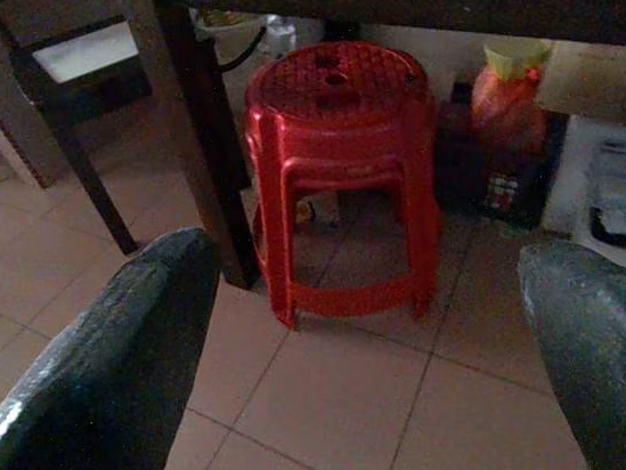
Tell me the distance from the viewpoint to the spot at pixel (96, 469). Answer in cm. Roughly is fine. 6 cm
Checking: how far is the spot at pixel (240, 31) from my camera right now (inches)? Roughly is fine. 43 in
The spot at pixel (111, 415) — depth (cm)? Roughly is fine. 6 cm
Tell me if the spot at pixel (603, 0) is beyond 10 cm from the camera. yes
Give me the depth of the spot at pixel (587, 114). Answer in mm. 846 mm
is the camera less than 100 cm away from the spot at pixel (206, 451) yes
